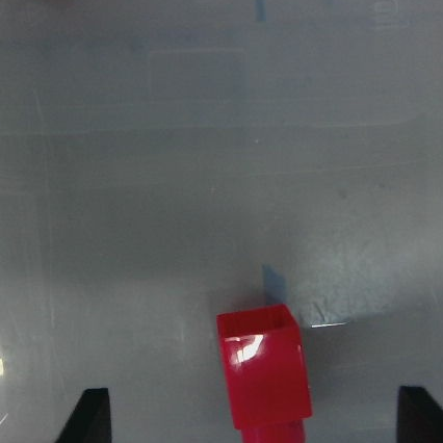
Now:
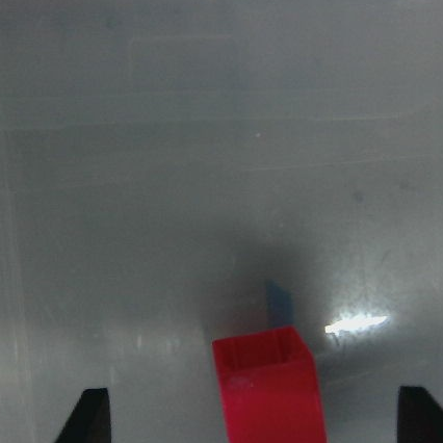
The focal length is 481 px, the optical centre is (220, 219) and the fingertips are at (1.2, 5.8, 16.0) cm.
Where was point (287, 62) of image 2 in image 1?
[282, 79]
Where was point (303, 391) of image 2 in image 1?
[290, 352]
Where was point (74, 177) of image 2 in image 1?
[97, 177]
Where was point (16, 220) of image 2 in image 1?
[44, 217]
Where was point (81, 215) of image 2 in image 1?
[102, 211]
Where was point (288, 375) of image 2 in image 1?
[277, 339]
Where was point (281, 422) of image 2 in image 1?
[271, 379]
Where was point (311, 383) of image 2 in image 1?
[296, 345]
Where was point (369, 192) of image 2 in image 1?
[352, 191]
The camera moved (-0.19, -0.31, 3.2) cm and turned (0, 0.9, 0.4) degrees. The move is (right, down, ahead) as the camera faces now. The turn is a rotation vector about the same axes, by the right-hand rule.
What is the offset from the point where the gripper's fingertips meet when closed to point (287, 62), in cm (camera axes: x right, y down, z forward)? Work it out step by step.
Same point in image 1: (282, 79)
Lens distortion: small
Corrected for the turn = (282, 79) rotated by (0, -0.9, -0.4) degrees = (273, 79)
Shift in y = 79 − 62 = 17 px
Pixels from centre = 79 − 219 = -140 px
Depth = (focal length × move down − pixels from centre × move ahead) / shift = (481 × (-0.31) − (-140) × 3.2) / 17 = (-149.11 − (-448)) / 17 = 298.89 / 17 = 17.6 cm
Right of the camera = (x − centre x) × depth / focal length = (287 − 220) × 17.6 / 481 = 2.5 cm
Down from the camera = (y − centre y) × depth / focal length = (62 − 219) × 17.6 / 481 = -5.7 cm
From the fingertips = (right, down, depth) − fingertips = (2.5, -5.7, 17.6) − (1.2, 5.8, 16.0) = (1.3, -11.5, 1.6) cm
If I closed now, would that point be between the fingertips? no
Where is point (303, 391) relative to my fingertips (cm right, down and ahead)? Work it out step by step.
Same point in image 1: (290, 352)
Lens distortion: small
Corrected for the turn = (290, 352) rotated by (0, -0.9, -0.4) degrees = (283, 351)
Shift in y = 351 − 391 = -40 px
Pixels from centre = 351 − 219 = 132 px
Depth = (focal length × move down − pixels from centre × move ahead) / shift = (481 × (-0.31) − 132 × 3.2) / (-40) = (-149.11 − 422.4) / (-40) = -571.51 / (-40) = 14.3 cm
Right of the camera = (x − centre x) × depth / focal length = (303 − 220) × 14.3 / 481 = 2.5 cm
Down from the camera = (y − centre y) × depth / focal length = (391 − 219) × 14.3 / 481 = 5.1 cm
From the fingertips = (right, down, depth) − fingertips = (2.5, 5.1, 14.3) − (1.2, 5.8, 16.0) = (1.3, -0.7, -1.7) cm
If I closed now, would that point be between the fingertips? yes
